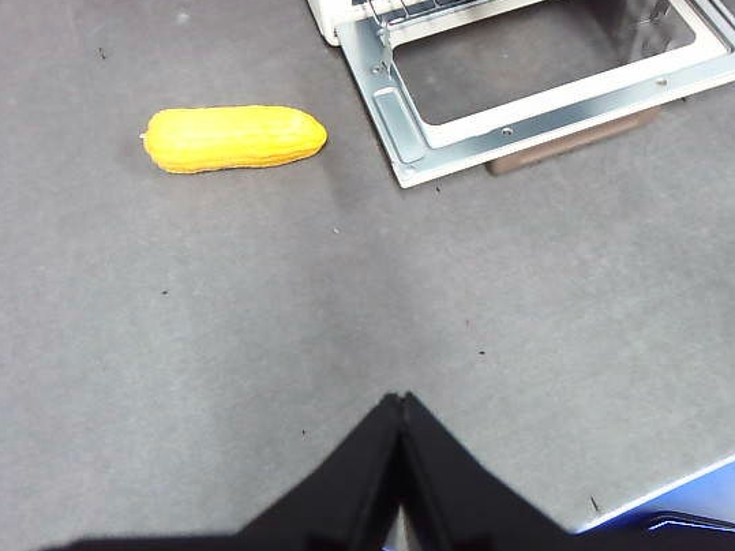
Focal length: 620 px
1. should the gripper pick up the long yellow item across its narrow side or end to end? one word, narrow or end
Narrow
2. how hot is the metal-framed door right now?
I can't tell its temperature from a photo.
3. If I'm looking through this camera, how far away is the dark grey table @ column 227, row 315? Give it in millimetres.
451 mm
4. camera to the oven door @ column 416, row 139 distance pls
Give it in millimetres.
440 mm
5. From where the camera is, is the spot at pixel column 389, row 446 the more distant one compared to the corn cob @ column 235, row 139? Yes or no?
no
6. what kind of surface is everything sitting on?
It's a flat grey surface with a few small dark specks on it.
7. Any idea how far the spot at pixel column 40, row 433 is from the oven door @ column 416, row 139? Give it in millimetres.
325 mm
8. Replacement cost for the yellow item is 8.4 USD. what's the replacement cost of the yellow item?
8.4 USD
